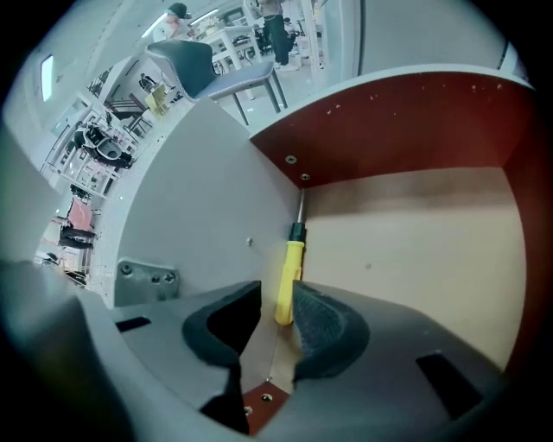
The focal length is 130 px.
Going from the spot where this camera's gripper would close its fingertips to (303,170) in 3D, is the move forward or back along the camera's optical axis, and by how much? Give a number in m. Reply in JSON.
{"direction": "forward", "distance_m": 0.026}

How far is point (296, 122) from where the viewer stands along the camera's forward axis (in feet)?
0.279

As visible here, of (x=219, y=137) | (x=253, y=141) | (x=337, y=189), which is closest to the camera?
(x=219, y=137)

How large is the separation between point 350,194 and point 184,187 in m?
0.144

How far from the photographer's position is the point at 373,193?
0.109 meters

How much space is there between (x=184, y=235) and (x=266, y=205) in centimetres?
7.4

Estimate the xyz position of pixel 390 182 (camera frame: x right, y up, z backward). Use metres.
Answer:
(0.112, 0.035, -0.100)

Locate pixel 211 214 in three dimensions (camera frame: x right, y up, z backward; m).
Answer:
(-0.044, 0.003, -0.083)

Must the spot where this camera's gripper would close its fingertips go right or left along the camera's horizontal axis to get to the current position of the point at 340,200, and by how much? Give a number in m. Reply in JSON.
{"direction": "right", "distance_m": 0.075}

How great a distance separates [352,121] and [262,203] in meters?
0.098

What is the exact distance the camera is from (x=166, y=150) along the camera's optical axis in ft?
0.200

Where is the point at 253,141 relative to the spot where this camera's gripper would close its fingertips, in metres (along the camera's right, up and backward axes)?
(-0.014, 0.125, -0.003)

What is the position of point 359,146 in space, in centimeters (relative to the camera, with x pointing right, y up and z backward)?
(7.0, 6.0, -8.9)

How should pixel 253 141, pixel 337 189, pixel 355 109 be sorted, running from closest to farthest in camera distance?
pixel 355 109 < pixel 253 141 < pixel 337 189

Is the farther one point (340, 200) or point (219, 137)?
point (340, 200)

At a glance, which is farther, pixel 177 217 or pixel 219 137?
pixel 219 137

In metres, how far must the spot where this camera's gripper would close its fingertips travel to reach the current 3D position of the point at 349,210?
0.102

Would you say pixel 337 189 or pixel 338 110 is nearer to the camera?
pixel 338 110

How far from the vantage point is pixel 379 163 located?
0.097 metres

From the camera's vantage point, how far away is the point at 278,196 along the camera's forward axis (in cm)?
13.5

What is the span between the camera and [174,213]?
0.213ft

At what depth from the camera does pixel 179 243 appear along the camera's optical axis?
6.6cm

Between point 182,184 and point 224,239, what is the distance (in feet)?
0.151

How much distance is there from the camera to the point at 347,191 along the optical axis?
0.126 metres

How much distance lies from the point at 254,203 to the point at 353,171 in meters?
0.103

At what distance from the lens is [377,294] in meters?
0.092

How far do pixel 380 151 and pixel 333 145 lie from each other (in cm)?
4.1
